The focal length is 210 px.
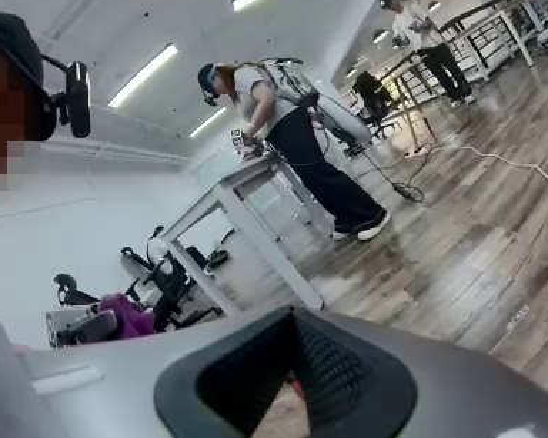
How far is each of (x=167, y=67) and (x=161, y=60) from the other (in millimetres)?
1379

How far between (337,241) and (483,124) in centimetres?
145.9

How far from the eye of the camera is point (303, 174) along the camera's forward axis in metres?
1.201

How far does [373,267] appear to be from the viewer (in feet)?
3.099

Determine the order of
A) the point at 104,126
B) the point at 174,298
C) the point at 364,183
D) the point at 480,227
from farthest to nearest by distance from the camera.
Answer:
the point at 104,126 > the point at 364,183 > the point at 174,298 > the point at 480,227

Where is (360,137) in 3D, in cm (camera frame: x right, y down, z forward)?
(50.1, -47.4, 114.6)

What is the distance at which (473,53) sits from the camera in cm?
165.6

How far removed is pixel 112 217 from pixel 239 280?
235.7 centimetres

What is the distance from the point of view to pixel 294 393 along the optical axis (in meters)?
0.667

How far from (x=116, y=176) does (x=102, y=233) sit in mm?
1432

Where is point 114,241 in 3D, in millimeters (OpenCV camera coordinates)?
(-2284, 353, 2781)

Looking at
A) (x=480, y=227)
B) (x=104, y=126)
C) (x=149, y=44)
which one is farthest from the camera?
(x=104, y=126)

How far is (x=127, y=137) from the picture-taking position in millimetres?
3886

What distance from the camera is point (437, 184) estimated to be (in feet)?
3.493

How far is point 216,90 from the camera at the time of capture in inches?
45.96

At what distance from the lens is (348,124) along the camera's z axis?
112.9 centimetres

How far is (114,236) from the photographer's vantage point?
2.843 metres

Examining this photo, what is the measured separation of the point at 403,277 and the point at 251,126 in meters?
1.009

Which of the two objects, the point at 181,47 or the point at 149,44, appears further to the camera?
the point at 181,47

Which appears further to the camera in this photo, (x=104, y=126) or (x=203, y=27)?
(x=104, y=126)

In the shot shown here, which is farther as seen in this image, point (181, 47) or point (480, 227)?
point (181, 47)

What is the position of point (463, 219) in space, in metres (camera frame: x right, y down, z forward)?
(0.796, 0.013, 0.723)

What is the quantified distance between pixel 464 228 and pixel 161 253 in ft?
10.603
